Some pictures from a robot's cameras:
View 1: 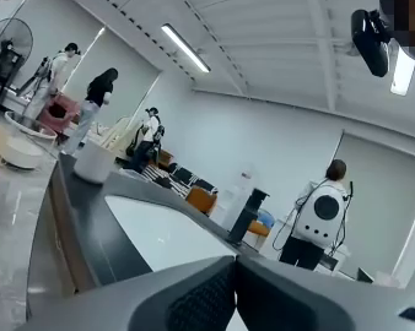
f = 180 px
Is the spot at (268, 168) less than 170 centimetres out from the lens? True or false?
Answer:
false
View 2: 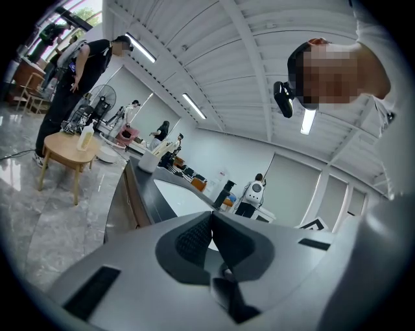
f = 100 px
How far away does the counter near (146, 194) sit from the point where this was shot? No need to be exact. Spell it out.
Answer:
twenty-six centimetres
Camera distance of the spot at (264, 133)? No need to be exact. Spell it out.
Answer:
two hundred eighty-five centimetres
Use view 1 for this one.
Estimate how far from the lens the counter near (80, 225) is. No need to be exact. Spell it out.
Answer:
twenty-six centimetres
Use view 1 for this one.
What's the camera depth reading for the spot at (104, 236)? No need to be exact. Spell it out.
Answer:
twenty-six centimetres
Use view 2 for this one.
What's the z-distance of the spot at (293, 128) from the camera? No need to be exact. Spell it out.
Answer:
one hundred ninety-four centimetres
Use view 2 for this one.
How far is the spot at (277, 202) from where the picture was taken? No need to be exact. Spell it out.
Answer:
two hundred thirty-six centimetres
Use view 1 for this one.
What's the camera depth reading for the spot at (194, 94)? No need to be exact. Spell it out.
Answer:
four hundred ninety-three centimetres
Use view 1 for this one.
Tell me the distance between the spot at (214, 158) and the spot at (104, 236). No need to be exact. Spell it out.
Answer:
three hundred sixty-seven centimetres
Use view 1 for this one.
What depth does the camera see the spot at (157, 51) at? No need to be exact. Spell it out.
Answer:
four hundred twelve centimetres
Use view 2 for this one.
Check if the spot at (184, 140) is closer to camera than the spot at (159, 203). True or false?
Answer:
false
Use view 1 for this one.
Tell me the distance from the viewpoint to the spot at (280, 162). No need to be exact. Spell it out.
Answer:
three hundred eight centimetres
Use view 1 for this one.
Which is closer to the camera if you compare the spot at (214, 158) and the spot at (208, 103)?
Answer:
the spot at (214, 158)
